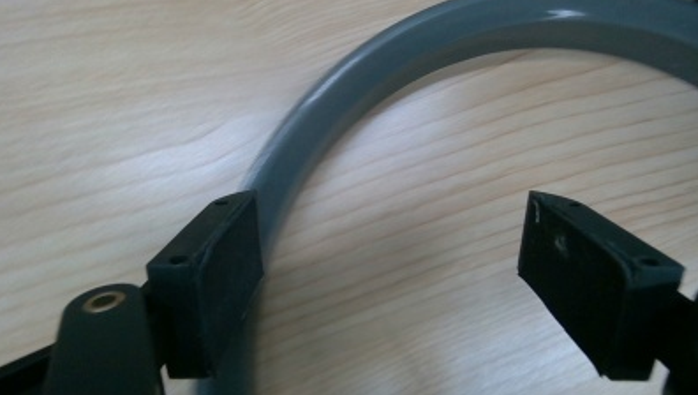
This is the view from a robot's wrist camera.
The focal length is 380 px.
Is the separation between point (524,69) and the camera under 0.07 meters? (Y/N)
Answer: N
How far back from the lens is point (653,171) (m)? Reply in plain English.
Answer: Close to 0.143 meters.
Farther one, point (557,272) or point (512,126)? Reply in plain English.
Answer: point (512,126)
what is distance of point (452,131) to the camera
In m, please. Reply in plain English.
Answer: Roughly 0.140 meters.
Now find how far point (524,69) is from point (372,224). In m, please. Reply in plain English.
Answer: ~0.087 meters
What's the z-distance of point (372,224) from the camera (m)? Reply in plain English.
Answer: Roughly 0.130 meters.
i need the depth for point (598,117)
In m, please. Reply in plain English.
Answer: 0.147 meters.
